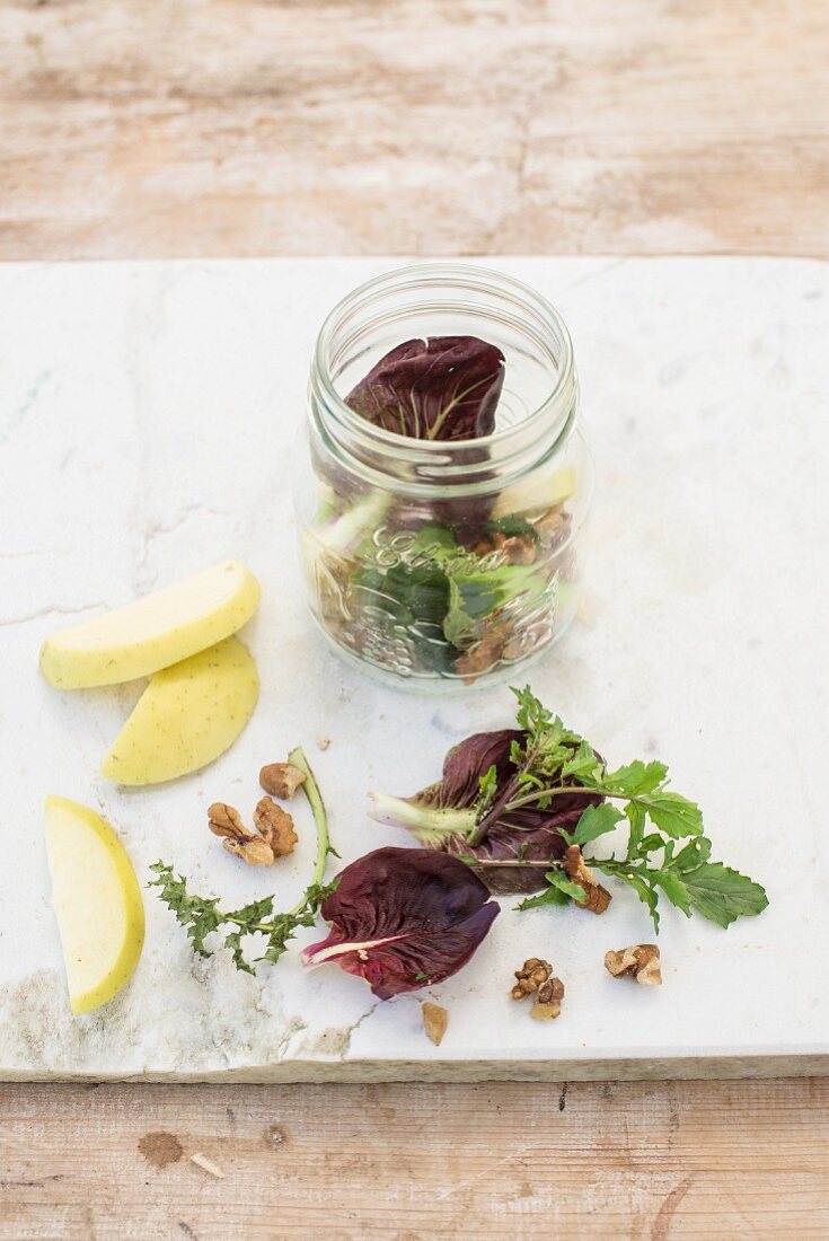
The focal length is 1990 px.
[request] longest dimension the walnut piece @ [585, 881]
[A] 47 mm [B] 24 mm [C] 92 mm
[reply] B
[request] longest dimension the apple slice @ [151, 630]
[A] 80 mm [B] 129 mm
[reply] A
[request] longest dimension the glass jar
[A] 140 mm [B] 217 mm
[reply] A
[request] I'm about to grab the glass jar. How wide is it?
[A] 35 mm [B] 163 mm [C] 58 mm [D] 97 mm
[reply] D
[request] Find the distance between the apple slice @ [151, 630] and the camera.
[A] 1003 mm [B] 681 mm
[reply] B
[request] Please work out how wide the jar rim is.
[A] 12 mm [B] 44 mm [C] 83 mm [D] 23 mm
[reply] C
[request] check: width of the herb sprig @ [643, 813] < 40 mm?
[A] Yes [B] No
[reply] B
